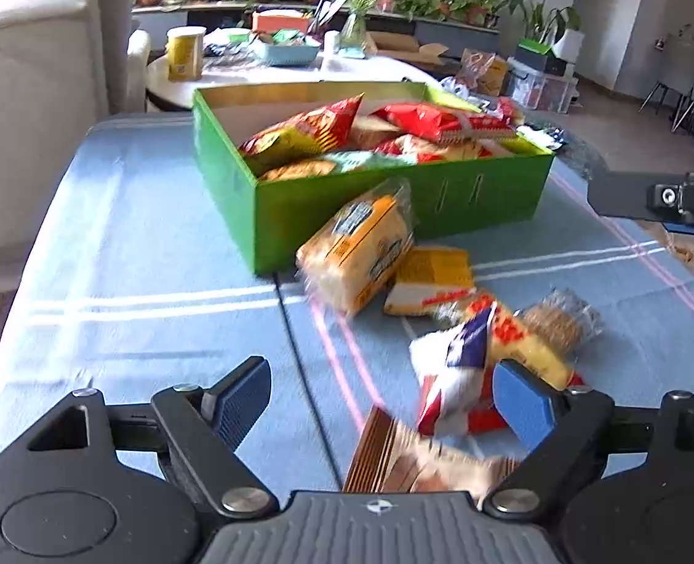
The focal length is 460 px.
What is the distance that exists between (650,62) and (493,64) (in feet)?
8.279

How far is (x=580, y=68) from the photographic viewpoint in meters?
3.825

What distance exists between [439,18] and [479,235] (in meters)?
2.662

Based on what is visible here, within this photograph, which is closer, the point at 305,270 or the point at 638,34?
the point at 305,270

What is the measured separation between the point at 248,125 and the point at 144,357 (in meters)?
0.282

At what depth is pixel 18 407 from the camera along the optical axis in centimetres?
19.2

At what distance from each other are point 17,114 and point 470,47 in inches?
111.16

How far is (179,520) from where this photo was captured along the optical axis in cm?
5.7

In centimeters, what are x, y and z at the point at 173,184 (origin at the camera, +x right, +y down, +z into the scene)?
(-15.3, -8.4, 38.0)

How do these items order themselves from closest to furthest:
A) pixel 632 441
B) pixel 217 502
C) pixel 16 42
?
pixel 217 502
pixel 632 441
pixel 16 42

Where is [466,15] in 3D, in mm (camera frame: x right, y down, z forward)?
(744, -1707, 2533)

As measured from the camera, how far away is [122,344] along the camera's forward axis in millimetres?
240

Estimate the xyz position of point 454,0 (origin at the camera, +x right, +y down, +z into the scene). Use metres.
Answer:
(0.648, -1.744, 2.424)

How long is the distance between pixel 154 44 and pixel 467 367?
238.7cm

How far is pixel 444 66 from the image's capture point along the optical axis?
8.055 ft

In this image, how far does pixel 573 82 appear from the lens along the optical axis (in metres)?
2.634

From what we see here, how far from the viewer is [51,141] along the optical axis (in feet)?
1.726

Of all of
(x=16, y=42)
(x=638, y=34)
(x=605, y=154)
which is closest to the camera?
(x=16, y=42)

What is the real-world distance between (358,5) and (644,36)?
12.702 feet

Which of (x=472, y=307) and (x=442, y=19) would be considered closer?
(x=472, y=307)

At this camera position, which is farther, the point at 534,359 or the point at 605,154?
the point at 605,154

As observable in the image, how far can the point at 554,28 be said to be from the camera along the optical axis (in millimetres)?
2631

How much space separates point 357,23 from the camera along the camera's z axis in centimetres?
124.1
